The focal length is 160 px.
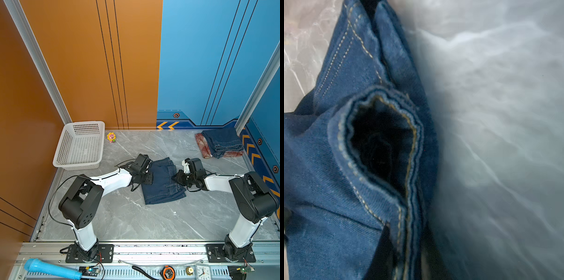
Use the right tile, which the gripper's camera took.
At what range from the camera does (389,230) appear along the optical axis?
0.078 meters

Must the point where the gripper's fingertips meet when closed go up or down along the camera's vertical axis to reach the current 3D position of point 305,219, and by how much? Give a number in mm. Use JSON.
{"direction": "down", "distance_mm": 24}

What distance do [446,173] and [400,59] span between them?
0.220ft

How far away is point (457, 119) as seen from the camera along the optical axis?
0.085 meters

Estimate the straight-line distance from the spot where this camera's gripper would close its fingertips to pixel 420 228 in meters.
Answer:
0.019

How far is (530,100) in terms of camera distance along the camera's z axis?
68 mm

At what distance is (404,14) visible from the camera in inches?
3.70

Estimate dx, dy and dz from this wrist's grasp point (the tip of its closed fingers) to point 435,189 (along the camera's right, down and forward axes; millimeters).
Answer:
(18, -20, 0)

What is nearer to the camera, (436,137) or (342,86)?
(436,137)

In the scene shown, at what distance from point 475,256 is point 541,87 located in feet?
0.260

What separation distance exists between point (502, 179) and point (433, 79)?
0.194 ft

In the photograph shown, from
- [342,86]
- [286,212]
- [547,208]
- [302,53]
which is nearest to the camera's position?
[547,208]

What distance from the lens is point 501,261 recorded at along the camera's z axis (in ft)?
0.257

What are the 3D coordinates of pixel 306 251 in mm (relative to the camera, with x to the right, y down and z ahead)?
(-112, 100, 142)

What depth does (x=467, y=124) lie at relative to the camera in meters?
0.082

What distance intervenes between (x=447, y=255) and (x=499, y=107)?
0.081 metres

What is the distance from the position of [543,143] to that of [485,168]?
2.4 cm

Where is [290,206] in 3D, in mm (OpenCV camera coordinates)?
(-140, 65, 152)

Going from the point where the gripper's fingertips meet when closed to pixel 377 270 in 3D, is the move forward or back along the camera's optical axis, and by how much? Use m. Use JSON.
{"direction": "back", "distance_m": 0.038}

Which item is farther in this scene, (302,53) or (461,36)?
(302,53)

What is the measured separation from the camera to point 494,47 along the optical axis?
7.3 cm

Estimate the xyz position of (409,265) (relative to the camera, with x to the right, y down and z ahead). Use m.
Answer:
(-0.006, 0.046, 0.062)

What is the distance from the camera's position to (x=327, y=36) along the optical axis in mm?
158

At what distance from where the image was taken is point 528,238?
72mm

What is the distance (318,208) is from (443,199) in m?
0.108

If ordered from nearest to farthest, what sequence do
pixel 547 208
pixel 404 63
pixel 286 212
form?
1. pixel 547 208
2. pixel 404 63
3. pixel 286 212

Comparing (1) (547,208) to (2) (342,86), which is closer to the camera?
(1) (547,208)
